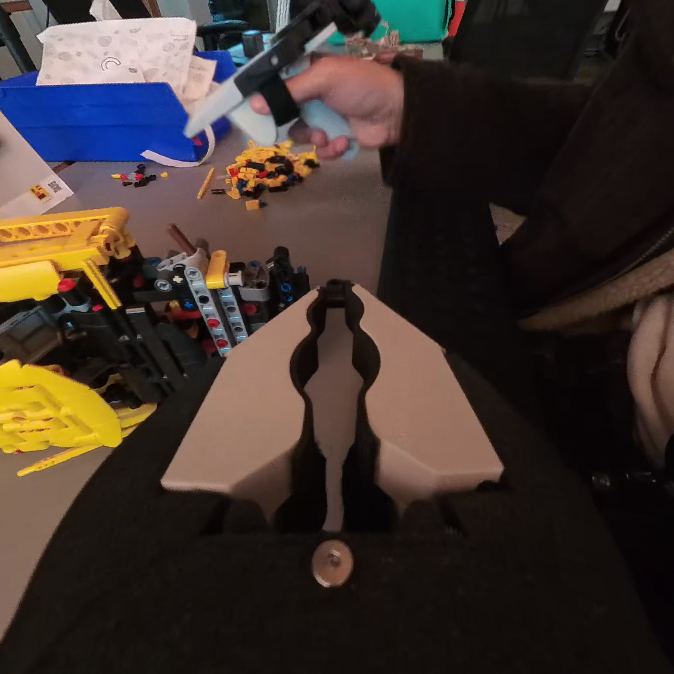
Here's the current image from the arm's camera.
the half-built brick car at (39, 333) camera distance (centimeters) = 17
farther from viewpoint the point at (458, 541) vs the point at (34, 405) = point at (34, 405)
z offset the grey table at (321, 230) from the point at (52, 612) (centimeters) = 31
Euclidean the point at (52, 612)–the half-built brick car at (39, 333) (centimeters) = 16
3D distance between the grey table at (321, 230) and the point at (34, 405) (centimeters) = 27
